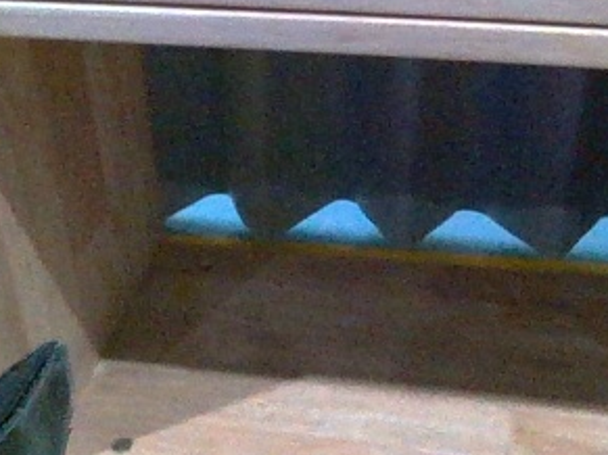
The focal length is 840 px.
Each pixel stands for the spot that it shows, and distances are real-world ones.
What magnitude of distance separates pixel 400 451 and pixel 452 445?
39mm

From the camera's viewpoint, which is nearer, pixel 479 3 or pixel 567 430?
pixel 479 3

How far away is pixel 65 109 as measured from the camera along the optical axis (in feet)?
1.91

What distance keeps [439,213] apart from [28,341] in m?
0.43

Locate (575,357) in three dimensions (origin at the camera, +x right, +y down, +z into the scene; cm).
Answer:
(22.9, 11.0, 69.7)

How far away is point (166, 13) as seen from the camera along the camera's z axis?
0.36m

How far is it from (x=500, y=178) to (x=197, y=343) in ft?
1.10

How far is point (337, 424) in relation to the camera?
0.63 m

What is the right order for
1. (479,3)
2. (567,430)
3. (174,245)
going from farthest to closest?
(174,245) → (567,430) → (479,3)

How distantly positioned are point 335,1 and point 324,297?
454 millimetres

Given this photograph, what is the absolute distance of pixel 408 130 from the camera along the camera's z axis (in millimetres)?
798

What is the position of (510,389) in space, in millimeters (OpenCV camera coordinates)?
(164, 128, 659)

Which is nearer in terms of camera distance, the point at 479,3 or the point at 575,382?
the point at 479,3

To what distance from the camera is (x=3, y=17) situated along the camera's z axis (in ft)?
1.25

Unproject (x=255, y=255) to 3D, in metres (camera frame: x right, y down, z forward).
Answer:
(-0.047, 0.027, 0.834)

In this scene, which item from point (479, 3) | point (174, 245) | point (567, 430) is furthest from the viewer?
point (174, 245)

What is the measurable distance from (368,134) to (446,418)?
0.30 m

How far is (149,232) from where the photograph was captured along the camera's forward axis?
0.81 m

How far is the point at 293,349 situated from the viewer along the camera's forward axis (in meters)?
0.70

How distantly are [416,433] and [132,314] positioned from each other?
27.4 centimetres

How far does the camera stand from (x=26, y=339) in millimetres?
556

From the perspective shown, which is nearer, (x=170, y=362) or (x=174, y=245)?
(x=170, y=362)

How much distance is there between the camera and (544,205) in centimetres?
81.4
